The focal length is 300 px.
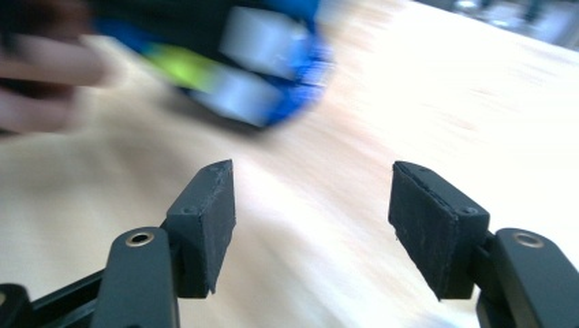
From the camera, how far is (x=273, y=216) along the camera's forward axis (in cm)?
18.0

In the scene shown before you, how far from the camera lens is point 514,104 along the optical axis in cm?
27.5

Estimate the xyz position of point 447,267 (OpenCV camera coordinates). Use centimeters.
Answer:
(4.0, 2.6, 7.4)

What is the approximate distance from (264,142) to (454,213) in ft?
0.55

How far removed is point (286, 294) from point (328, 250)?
34 millimetres

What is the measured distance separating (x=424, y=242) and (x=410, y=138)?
0.548ft

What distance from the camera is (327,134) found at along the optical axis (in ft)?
0.77

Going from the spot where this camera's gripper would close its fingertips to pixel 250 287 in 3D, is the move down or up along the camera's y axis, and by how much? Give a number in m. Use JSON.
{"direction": "down", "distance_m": 0.054}

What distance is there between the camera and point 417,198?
88mm

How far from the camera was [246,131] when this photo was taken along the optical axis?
233 millimetres

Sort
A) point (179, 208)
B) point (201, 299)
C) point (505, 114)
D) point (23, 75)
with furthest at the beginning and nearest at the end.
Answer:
point (505, 114)
point (201, 299)
point (23, 75)
point (179, 208)

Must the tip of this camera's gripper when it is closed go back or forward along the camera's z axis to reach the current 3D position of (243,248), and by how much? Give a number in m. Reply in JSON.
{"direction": "forward", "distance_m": 0.053}

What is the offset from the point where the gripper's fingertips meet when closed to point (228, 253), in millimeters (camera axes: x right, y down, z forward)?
(-41, 40, 50)

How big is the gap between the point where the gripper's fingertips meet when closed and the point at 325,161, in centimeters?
10.3

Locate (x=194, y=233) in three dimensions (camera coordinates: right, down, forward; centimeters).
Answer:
(-2.2, 1.6, 6.9)

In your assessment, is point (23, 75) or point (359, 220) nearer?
point (23, 75)

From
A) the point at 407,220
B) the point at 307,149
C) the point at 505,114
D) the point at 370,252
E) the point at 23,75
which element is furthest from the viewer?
the point at 505,114

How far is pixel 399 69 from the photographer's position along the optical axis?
31.4cm

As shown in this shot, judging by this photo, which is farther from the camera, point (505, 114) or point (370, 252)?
point (505, 114)

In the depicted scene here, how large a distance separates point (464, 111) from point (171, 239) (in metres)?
0.28

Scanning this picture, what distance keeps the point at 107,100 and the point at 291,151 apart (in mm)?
171

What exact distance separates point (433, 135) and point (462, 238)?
0.19m

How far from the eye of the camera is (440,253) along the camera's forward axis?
0.08 m

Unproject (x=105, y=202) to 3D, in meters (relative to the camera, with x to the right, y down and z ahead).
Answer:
(-0.113, 0.024, 0.182)

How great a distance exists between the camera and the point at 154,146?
0.22 metres

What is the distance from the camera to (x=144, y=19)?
13.8 cm

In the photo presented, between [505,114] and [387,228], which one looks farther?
[505,114]
